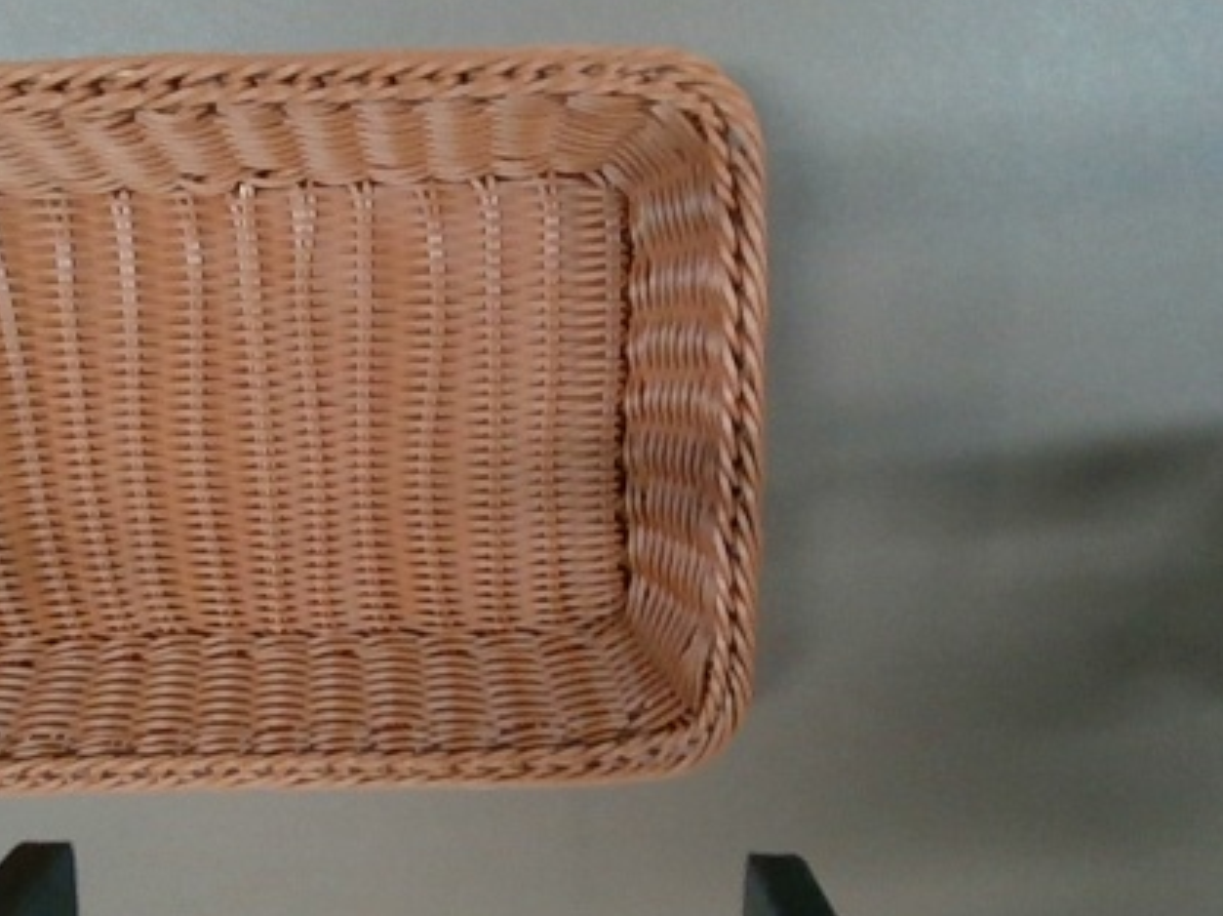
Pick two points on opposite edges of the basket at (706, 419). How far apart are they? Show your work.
True span ≈ 24.3 cm
Edge pixels: (207, 55), (215, 781)
Apparent span = √((215 - 207)² + (781 - 55)²) = 726 px
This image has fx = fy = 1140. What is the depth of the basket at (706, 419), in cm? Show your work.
Depth = focal length × true span / apparent span = 1140 × 24.3 / 726 = 38.2 cm
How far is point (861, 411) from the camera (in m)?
0.43
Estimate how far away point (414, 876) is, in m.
0.49
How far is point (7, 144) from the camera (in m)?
0.37
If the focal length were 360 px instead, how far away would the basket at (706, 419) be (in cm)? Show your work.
Depth = focal length × true span / apparent span = 360 × 24.3 / 726 = 12.0 cm
